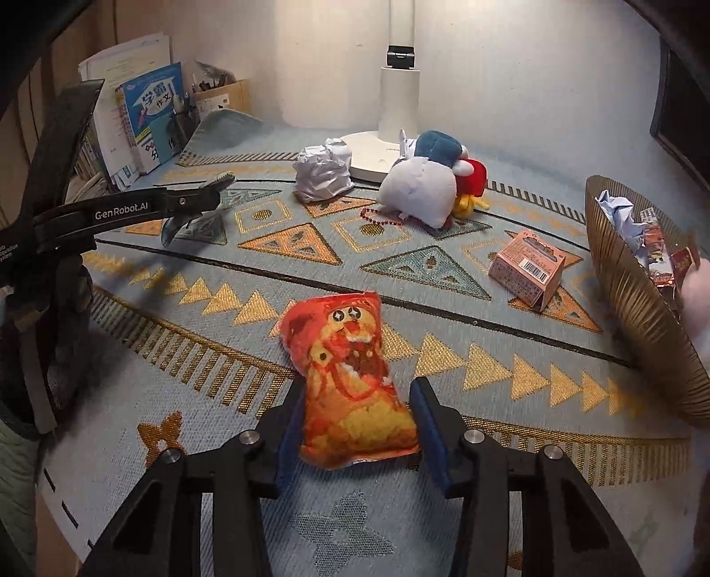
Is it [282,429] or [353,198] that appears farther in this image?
[353,198]

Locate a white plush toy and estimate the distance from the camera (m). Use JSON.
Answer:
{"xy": [426, 187], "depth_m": 0.180}

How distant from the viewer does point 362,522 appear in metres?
0.090

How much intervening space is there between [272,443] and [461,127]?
424 mm

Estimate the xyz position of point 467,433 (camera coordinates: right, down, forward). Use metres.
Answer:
(0.034, 0.038, 0.075)

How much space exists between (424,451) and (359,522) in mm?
44

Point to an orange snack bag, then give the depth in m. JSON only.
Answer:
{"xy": [351, 377], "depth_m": 0.104}

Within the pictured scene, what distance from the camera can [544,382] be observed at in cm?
12.5

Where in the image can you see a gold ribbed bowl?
(635, 302)

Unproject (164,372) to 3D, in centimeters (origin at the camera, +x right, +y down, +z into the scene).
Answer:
(-11.5, 3.5, 13.1)

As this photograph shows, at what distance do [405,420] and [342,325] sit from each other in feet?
0.155

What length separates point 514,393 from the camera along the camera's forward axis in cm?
12.3

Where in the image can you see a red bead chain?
(382, 218)

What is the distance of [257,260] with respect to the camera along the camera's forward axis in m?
0.185

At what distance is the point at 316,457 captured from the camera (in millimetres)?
94

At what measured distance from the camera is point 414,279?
6.73 inches

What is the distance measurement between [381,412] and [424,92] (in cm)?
40.4

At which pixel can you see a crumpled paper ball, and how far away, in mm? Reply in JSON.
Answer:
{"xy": [322, 175], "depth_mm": 207}

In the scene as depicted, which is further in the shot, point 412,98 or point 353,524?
point 412,98

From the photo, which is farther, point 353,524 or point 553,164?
point 553,164

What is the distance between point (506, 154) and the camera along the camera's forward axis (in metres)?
0.311

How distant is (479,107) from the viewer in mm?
273

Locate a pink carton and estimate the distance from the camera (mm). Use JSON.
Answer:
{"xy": [528, 269], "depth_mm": 151}
